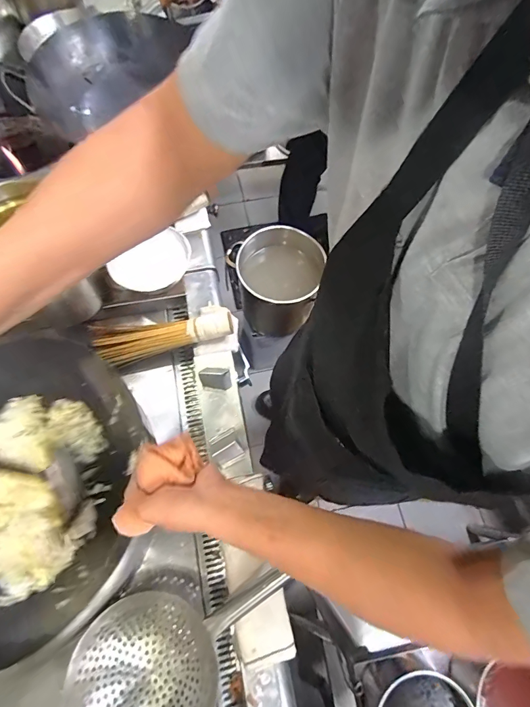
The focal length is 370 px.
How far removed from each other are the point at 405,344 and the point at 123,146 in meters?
0.277

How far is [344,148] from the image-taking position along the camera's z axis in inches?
10.88

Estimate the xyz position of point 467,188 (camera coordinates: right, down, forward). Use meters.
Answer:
(0.102, -0.083, 0.186)

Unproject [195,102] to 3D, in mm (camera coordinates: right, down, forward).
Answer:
(-51, -185, 276)

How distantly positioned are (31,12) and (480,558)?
1.537 metres

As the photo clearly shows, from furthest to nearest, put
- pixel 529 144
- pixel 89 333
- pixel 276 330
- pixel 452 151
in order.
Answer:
pixel 276 330 > pixel 89 333 > pixel 452 151 > pixel 529 144

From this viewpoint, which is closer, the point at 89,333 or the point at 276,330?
the point at 89,333

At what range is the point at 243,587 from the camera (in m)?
0.626

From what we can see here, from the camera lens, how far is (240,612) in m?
0.594

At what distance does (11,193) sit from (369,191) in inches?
28.58

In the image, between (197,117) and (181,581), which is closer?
(197,117)

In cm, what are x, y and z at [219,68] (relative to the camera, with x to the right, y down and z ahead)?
(-3.0, -19.3, 25.4)

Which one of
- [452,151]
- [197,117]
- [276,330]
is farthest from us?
[276,330]

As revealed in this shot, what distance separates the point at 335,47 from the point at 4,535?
73.4 cm

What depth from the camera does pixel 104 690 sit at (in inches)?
23.39

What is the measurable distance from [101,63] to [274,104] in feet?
3.029

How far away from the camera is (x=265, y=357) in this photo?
1.460 meters

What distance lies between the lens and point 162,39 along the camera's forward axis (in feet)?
3.020

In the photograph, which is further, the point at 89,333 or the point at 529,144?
the point at 89,333

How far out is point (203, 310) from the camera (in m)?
0.817

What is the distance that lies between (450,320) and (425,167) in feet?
0.294

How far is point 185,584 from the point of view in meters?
0.693

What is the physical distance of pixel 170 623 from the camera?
656 mm
